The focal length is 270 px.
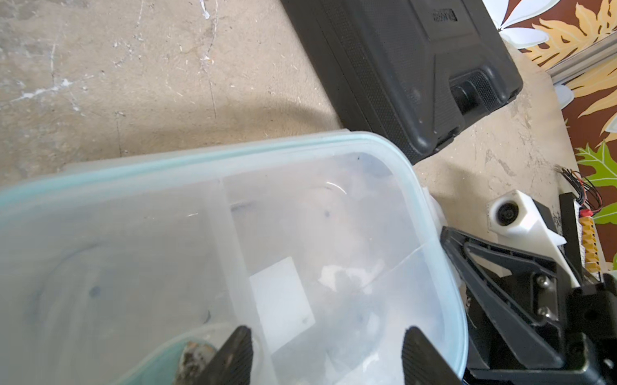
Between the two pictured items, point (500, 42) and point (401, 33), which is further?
point (500, 42)

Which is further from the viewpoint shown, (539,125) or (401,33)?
(539,125)

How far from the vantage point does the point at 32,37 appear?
15.4cm

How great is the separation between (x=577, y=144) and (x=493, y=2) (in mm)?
365

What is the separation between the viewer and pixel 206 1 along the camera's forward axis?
0.675 ft

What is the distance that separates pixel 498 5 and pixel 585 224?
1.264ft

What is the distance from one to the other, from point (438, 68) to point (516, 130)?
0.293m

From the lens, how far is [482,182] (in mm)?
318

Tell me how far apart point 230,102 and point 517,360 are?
236mm

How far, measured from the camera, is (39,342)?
127mm

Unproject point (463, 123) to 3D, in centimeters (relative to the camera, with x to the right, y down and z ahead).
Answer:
(12.7, -5.3, 21.1)

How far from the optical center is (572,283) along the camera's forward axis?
16.3 cm

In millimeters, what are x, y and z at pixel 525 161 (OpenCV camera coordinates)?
(333, -44, 389)

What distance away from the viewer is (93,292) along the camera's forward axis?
139 mm

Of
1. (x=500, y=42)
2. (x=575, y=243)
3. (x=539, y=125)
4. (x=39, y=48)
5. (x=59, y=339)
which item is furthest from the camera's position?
(x=539, y=125)

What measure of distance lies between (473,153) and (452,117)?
15.5 centimetres

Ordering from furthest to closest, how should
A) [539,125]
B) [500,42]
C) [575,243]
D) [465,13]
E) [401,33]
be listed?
[539,125] > [575,243] > [500,42] > [465,13] > [401,33]

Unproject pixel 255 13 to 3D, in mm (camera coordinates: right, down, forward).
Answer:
(-42, -135, 224)

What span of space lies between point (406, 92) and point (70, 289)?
21.1 cm

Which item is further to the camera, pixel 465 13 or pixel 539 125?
pixel 539 125

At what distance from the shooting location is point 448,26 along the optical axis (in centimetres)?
23.7

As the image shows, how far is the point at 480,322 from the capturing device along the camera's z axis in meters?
0.177

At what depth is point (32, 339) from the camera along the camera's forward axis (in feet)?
0.416
